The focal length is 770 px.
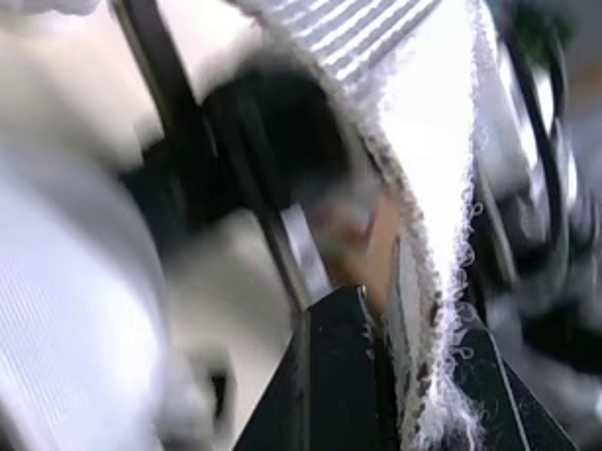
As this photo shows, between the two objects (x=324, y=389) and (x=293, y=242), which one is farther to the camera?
(x=293, y=242)

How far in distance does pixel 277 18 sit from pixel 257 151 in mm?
151

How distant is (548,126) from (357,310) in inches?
9.77

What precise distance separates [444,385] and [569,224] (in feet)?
0.936

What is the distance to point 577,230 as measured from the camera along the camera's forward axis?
33.8cm

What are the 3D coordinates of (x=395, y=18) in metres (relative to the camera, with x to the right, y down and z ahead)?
(0.008, -0.018, 0.066)

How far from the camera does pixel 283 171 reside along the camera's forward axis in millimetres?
211

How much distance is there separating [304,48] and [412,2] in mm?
14

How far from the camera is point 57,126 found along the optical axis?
0.996 feet

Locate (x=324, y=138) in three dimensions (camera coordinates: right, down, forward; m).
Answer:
(0.007, -0.024, 0.212)

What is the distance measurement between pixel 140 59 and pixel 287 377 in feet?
0.547

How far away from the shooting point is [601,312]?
363mm

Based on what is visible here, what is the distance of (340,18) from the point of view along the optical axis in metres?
0.063

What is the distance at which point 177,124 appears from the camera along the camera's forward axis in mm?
221

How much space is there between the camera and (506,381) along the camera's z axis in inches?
2.70

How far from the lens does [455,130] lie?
6.8 centimetres

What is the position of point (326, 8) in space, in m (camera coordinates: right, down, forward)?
(0.002, -0.017, 0.062)

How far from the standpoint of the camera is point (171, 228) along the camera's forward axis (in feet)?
0.734
